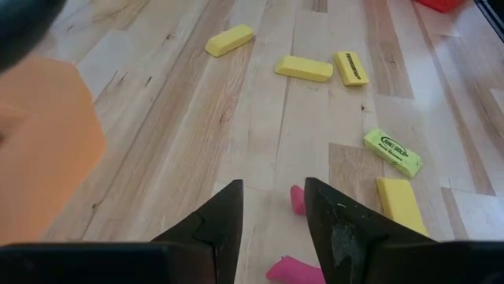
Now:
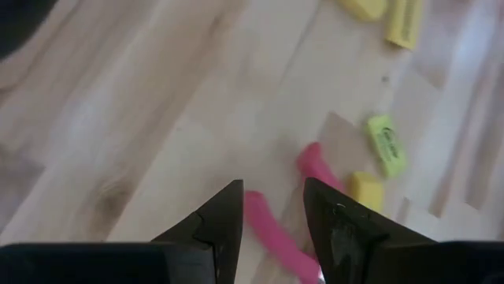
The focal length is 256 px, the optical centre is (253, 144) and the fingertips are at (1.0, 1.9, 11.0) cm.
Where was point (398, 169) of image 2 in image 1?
[416, 165]
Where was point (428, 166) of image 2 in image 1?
[446, 156]
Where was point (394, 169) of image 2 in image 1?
[412, 166]
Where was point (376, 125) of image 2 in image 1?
[373, 137]
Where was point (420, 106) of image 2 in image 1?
[404, 115]
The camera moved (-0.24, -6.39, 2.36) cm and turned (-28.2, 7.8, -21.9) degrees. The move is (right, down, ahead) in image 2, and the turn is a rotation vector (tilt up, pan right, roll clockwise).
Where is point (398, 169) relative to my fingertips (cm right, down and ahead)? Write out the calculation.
Match in image 1: (416, 165)
Lens distortion: small
Without the rotation = (416, 165) rotated by (28.2, -7.8, 21.9) degrees = (379, 92)
Parallax in y = 92 - 169 = -77 px
Pixels from centre = 92 - 144 = -52 px
Depth = (focal length × move down - pixels from centre × move ahead) / parallax = (256 × (-6.39) - (-52) × 2.36) / (-77) = (-1635.84 - (-122.72)) / (-77) = -1513.12 / (-77) = 19.7 cm
Right of the camera = (x - centre x) × depth / focal length = (398 - 253) × 19.7 / 256 = 11.2 cm
Down from the camera = (y - centre y) × depth / focal length = (169 - 144) × 19.7 / 256 = 1.9 cm
From the fingertips = (right, down, depth) - fingertips = (11.2, 1.9, 19.7) - (1.0, 1.9, 11.0) = (10.2, 0.0, 8.7) cm
Between the fingers? no
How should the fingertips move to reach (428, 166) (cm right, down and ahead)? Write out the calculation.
Match in image 1: (446, 156)
Lens distortion: small
Without the rotation = (446, 156) rotated by (28.2, -7.8, 21.9) degrees = (408, 95)
Parallax in y = 95 - 166 = -71 px
Pixels from centre = 95 - 144 = -49 px
Depth = (focal length × move down - pixels from centre × move ahead) / parallax = (256 × (-6.39) - (-49) × 2.36) / (-71) = (-1635.84 - (-115.64)) / (-71) = -1520.2 / (-71) = 21.4 cm
Right of the camera ≈ 14.8 cm
Down from the camera ≈ 1.9 cm
From the fingertips = (right, down, depth) - fingertips = (14.8, 1.9, 21.4) - (1.0, 1.9, 11.0) = (13.8, 0.0, 10.4) cm
Between the fingers? no
